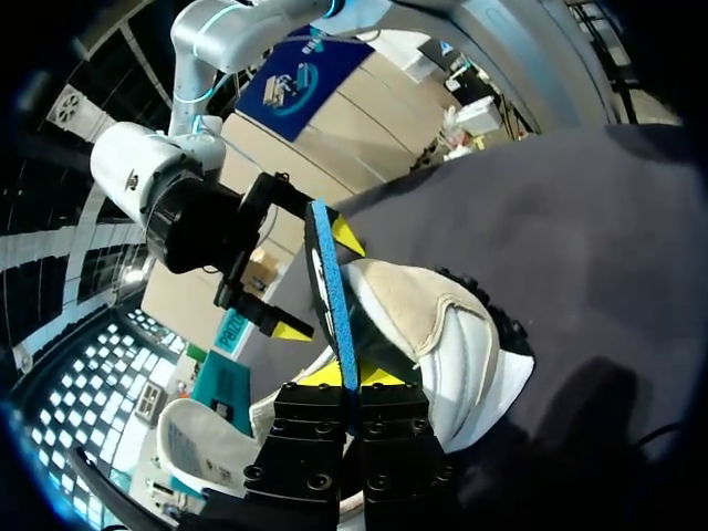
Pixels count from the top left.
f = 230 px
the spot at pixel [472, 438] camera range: 9.5 centimeters
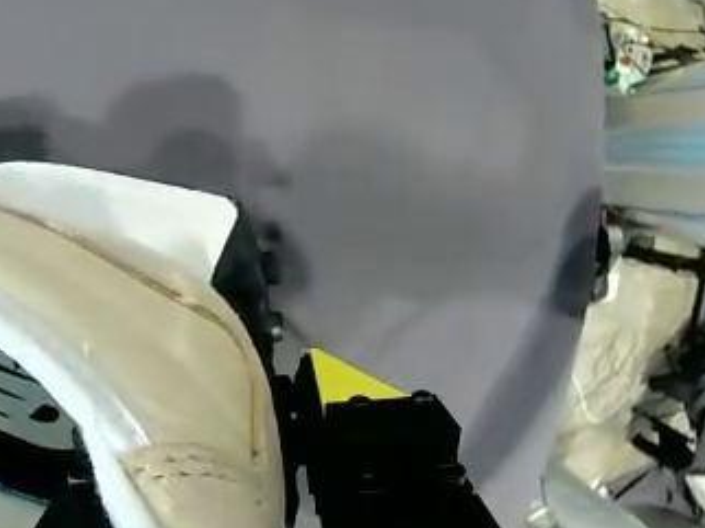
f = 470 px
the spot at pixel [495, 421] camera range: 54.7 centimeters
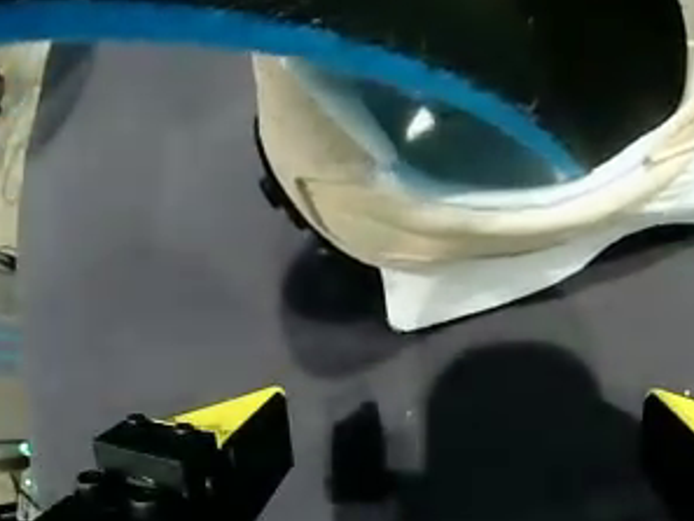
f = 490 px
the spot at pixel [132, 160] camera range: 26.1 centimeters
